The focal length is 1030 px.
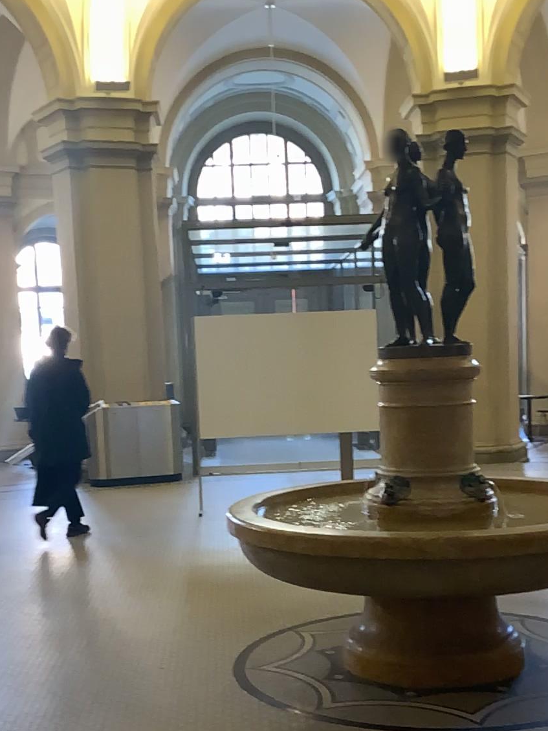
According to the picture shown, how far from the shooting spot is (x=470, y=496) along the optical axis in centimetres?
474

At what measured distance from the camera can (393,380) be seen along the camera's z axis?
4.86 m

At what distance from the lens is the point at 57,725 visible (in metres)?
4.17

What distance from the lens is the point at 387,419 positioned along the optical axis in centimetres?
493

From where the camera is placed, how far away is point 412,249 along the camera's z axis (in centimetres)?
496

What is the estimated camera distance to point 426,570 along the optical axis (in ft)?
13.1

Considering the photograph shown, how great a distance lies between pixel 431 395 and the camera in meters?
4.75

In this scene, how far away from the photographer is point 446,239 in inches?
189
